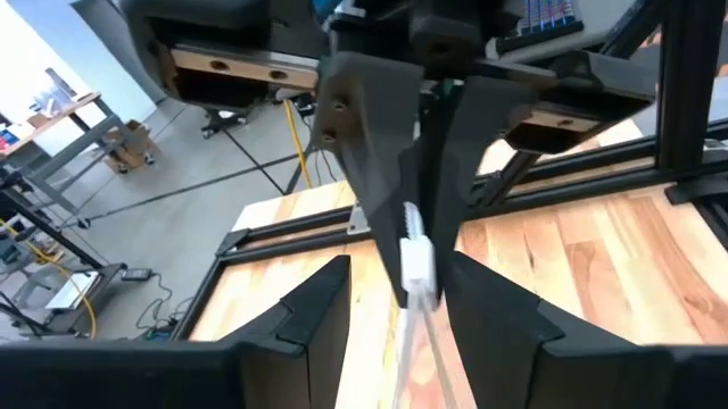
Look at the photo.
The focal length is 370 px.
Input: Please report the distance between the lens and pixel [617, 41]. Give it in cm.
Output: About 36.0 cm.
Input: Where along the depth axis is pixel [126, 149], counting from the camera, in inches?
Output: About 162.7 in.
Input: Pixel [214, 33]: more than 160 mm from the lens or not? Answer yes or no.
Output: No.
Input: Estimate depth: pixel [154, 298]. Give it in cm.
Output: About 238.1 cm.
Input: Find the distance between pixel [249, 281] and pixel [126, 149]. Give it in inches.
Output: About 171.6 in.
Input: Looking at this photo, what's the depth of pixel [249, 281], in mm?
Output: About 657 mm.
